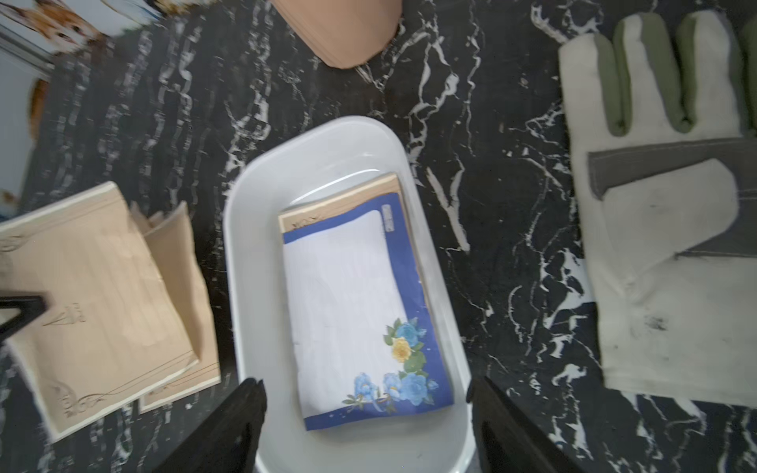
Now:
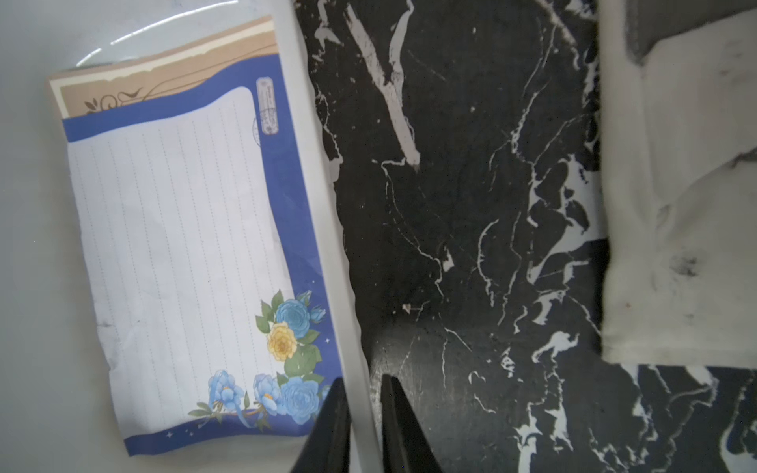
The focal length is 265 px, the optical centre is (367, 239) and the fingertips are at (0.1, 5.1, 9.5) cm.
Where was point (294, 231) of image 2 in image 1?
[405, 283]
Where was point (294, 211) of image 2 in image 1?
[405, 272]
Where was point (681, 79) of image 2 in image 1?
[627, 209]
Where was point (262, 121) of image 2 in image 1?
[385, 225]
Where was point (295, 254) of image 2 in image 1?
[406, 296]
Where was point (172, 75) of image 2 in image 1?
[335, 206]
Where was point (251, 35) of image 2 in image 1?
[379, 184]
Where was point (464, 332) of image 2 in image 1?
[502, 358]
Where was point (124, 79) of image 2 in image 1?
[312, 211]
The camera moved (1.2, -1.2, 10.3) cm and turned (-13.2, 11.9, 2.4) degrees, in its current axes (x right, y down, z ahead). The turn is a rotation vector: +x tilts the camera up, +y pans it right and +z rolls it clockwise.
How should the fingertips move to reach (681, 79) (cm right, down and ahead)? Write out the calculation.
Match in image 1: (627, 209)
Lens distortion: small
Without the rotation = (627, 209) rotated by (13.2, -11.9, -2.4) degrees = (544, 145)
Shift in x = 544 - 681 = -137 px
Pixels from centre = 544 - 367 = 177 px
Depth = (focal length * move right - pixels from centre * move ahead) / shift = (265 * 1.2 - 177 * 10.3) / (-137) = (318 - 1823.1) / (-137) = -1505.1 / (-137) = 11.0 cm
Right of the camera ≈ 13.1 cm
Down from the camera ≈ -6.2 cm
From the fingertips = (right, down, depth) - fingertips = (13.1, -6.2, 11.0) - (0.1, 5.1, 9.5) = (13.0, -11.3, 1.5) cm
Between the fingers? no
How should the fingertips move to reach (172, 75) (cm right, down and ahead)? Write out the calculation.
Match in image 1: (335, 206)
Lens distortion: small
Without the rotation = (335, 206) rotated by (13.2, -11.9, -2.4) degrees = (270, 140)
Shift in x = 270 - 172 = 98 px
Pixels from centre = 270 - 367 = -97 px
Depth = (focal length * move right - pixels from centre * move ahead) / shift = (265 * 1.2 - (-97) * 10.3) / 98 = (318 - (-999.1)) / 98 = 1317.1 / 98 = 13.4 cm
Right of the camera ≈ -9.9 cm
Down from the camera ≈ -7.8 cm
From the fingertips = (right, down, depth) - fingertips = (-9.9, -7.8, 13.4) - (0.1, 5.1, 9.5) = (-10.0, -12.9, 3.9) cm
Between the fingers? no
